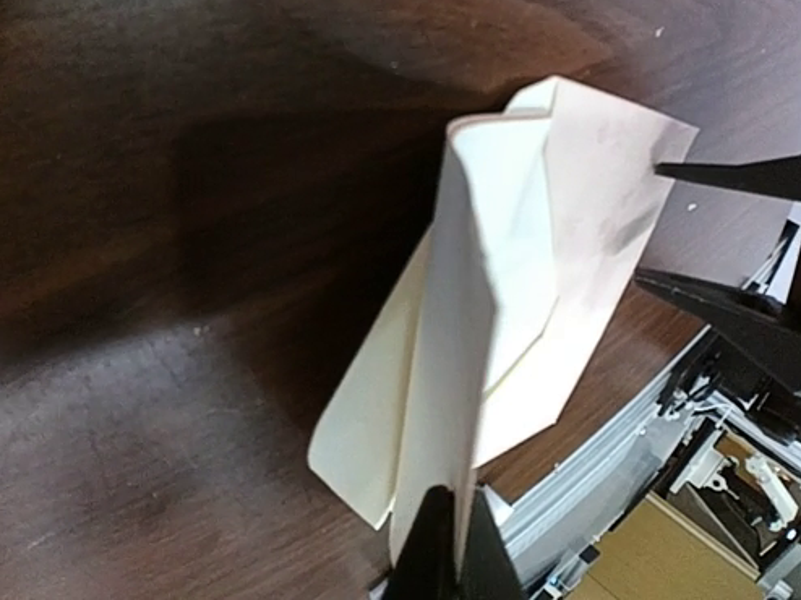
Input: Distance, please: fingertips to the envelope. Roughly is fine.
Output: roughly 4 in
